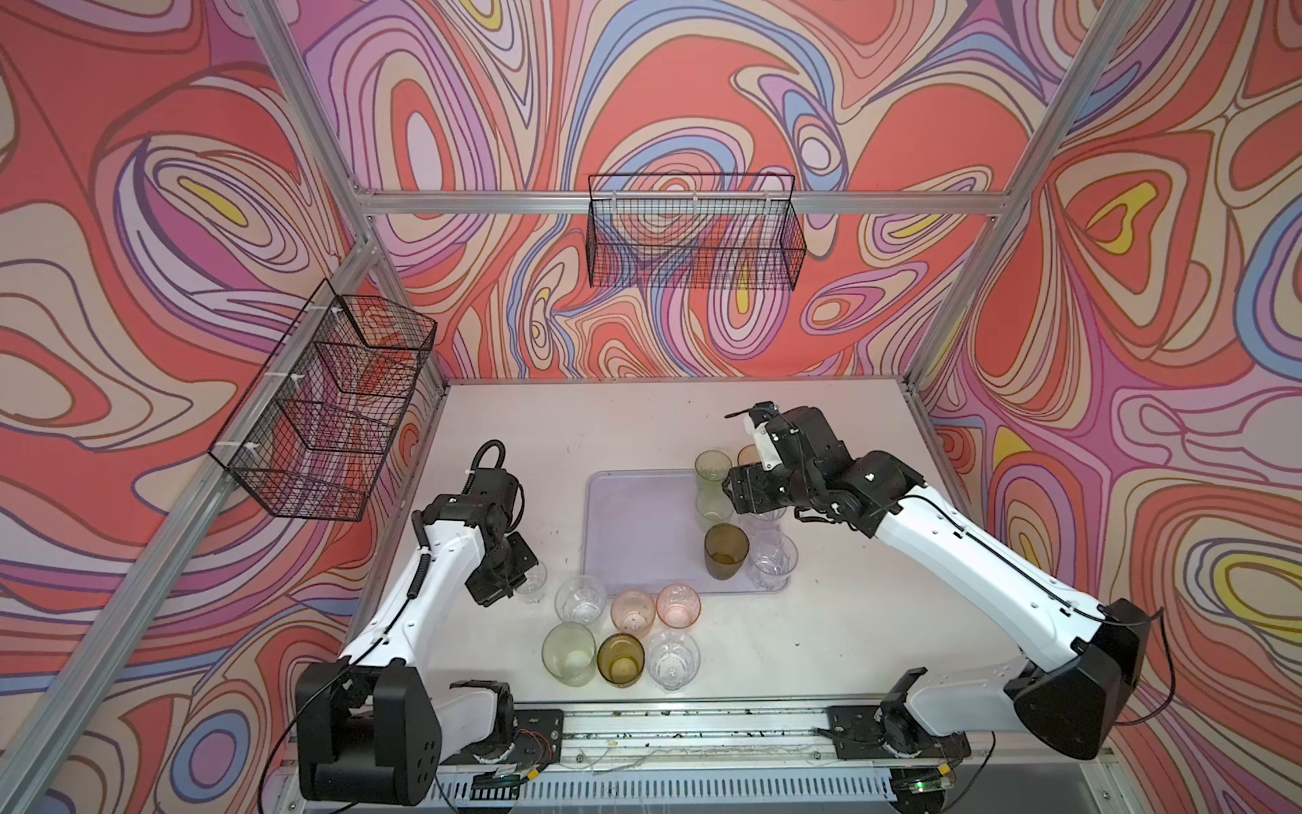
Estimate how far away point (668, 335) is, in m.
1.177
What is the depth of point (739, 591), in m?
0.900
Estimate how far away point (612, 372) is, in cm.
126.0
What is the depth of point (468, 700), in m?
0.596
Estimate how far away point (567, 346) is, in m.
1.194
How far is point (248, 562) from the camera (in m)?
0.688
